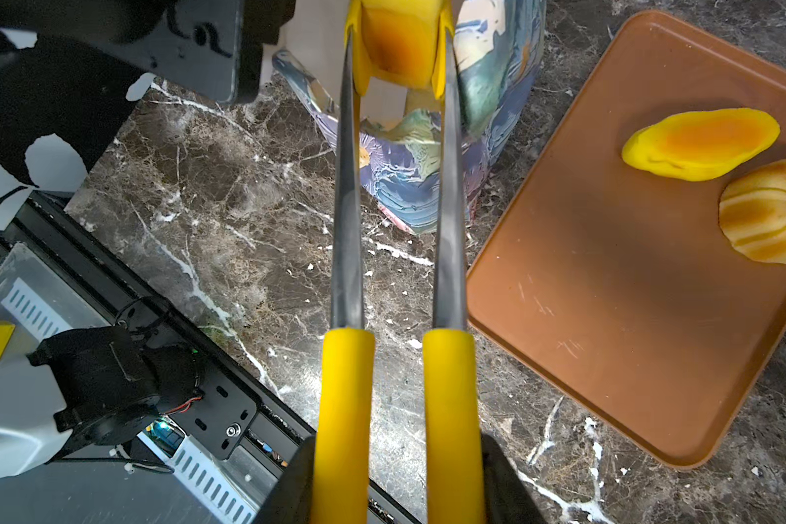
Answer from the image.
**Looking at the picture, what's the actual width of the oval bun at pixel (701, 143)? Reply in plain English.**
In reality, the oval bun at pixel (701, 143) is 6.2cm wide.

**Compute the norm of the vector from the oval bun at pixel (701, 143) to the brown tray at pixel (616, 312). Reply in plain English.**
The distance from the oval bun at pixel (701, 143) to the brown tray at pixel (616, 312) is 16.6cm.

**What distance separates the brown tray at pixel (616, 312) from the camera? Reply in plain English.**
The brown tray at pixel (616, 312) has a depth from the camera of 33.7cm.

